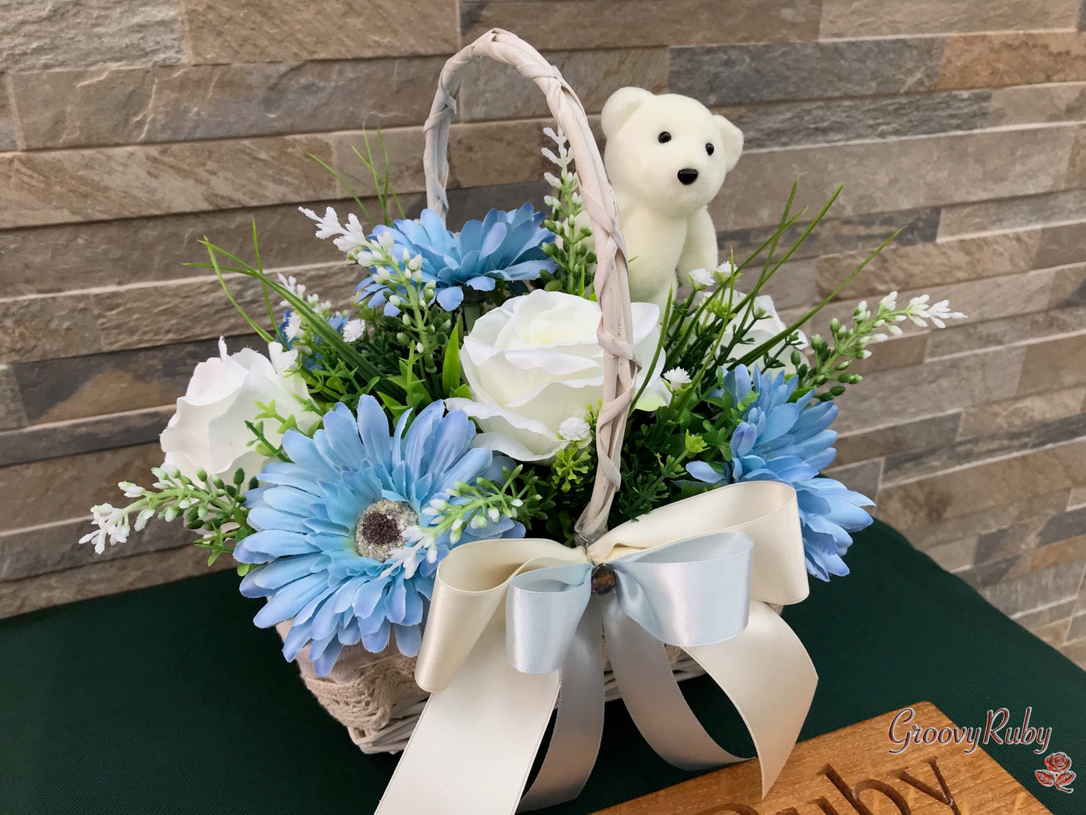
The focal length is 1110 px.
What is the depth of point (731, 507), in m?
0.449
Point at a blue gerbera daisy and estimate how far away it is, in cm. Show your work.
Position in the image: (360, 528)
Edge pixels: (283, 654), (453, 411)
Size in the image = sqrt((453 - 283)^2 + (654 - 411)^2) = 297 px
Real size ≈ 11.4 cm
Distance = focal length * real size / size in the image = 1110 * 11.4 / 297 = 42.6 cm
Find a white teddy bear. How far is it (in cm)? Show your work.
Position in the image: (666, 183)
Edge pixels: (661, 312), (664, 95)
Size in the image = sqrt((664 - 661)^2 + (312 - 95)^2) = 217 px
Real size ≈ 9.9 cm
Distance = focal length * real size / size in the image = 1110 * 9.9 / 217 = 50.6 cm
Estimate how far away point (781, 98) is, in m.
0.689
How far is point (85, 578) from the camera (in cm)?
65.6
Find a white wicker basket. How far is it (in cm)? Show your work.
Position in the image: (388, 675)
Edge pixels: (404, 746), (573, 94)
Size in the image = sqrt((573 - 404)^2 + (746 - 94)^2) = 674 px
Real size ≈ 27.1 cm
Distance = focal length * real size / size in the image = 1110 * 27.1 / 674 = 44.6 cm
